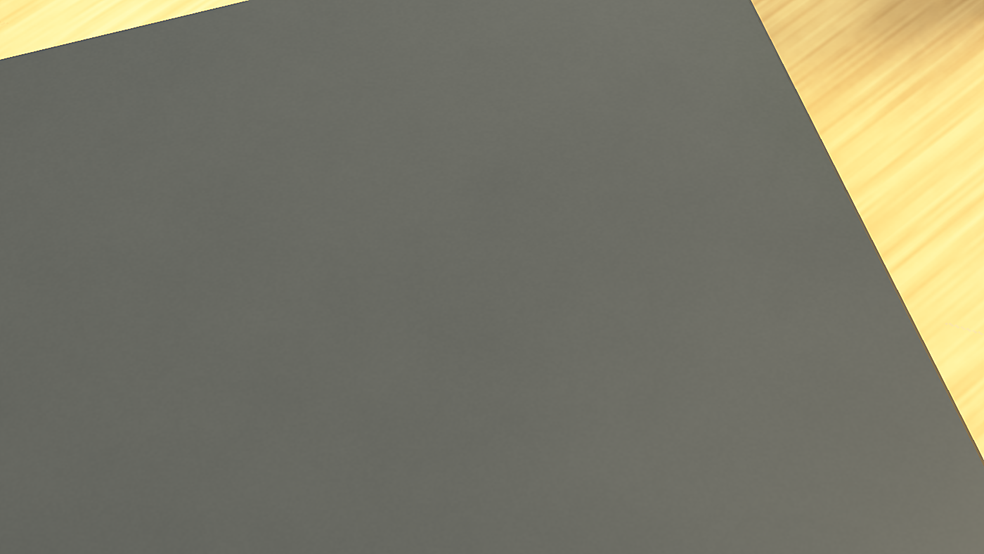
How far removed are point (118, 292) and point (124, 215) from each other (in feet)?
0.053

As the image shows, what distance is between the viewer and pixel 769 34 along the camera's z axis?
43.9cm

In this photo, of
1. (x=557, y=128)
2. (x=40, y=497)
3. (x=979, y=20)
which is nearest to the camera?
(x=40, y=497)

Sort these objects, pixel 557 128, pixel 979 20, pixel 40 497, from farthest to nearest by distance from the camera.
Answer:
pixel 979 20
pixel 557 128
pixel 40 497

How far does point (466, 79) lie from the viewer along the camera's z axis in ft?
1.281

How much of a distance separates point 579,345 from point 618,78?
58mm

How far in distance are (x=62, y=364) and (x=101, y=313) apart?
11 millimetres

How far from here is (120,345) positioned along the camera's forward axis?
1.179 ft

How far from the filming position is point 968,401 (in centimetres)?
38.6

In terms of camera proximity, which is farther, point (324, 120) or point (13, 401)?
point (324, 120)

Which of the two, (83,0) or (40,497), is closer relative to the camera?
(40,497)

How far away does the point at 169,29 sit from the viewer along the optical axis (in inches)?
15.77

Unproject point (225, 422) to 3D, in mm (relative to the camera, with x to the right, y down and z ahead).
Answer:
(-42, 23, 349)

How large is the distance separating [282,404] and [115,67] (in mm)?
81

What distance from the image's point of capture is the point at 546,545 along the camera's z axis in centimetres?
33.4

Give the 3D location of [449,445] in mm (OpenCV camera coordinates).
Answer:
(-7, 26, 345)

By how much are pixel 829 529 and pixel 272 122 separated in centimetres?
12.2

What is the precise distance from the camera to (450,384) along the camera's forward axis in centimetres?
35.2

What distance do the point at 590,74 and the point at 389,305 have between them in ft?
0.196

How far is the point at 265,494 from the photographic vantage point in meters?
0.341

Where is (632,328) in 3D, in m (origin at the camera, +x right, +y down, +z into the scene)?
(0.023, 0.008, 0.357)

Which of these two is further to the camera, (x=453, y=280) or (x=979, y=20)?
(x=979, y=20)

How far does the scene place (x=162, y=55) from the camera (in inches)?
15.62
